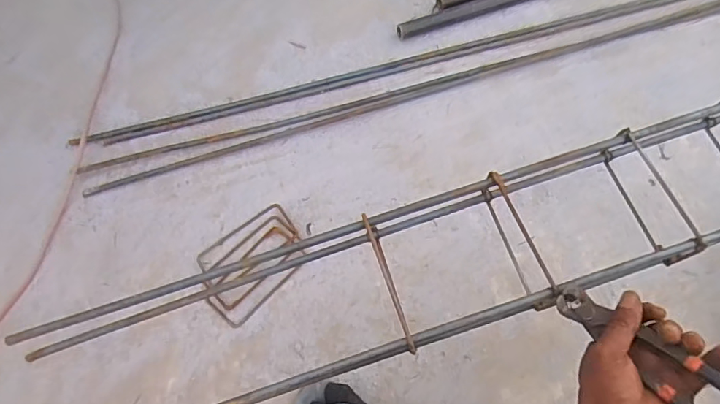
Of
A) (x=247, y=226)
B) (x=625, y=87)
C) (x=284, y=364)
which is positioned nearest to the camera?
(x=284, y=364)

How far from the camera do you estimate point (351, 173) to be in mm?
789

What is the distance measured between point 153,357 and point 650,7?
100.8 cm

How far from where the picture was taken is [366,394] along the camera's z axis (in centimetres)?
66.9

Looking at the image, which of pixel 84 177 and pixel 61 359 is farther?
pixel 84 177

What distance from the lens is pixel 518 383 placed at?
67.4 cm

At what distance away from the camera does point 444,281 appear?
723 mm

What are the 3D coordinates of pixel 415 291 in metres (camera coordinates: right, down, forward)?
(0.080, 0.129, 0.716)

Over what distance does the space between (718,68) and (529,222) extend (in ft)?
1.491

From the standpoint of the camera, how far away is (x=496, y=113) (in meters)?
0.813

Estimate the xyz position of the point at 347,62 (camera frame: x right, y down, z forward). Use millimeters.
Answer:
(-22, -244, 858)

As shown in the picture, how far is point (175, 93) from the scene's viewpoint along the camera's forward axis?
0.841 meters

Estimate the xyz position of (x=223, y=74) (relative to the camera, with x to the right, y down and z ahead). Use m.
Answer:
(-0.241, -0.225, 0.858)

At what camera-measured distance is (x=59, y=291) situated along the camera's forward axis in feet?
2.431

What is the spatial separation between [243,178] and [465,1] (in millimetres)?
502

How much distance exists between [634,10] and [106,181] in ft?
3.143

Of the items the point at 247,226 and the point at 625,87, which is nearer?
the point at 247,226

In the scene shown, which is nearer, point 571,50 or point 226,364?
point 226,364

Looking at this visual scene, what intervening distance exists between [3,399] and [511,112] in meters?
0.890

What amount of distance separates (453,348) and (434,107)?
383 mm

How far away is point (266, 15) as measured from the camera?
35.67 inches

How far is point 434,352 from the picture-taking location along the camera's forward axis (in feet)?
2.248

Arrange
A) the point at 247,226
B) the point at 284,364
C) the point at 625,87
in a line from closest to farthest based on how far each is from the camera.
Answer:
the point at 284,364
the point at 247,226
the point at 625,87
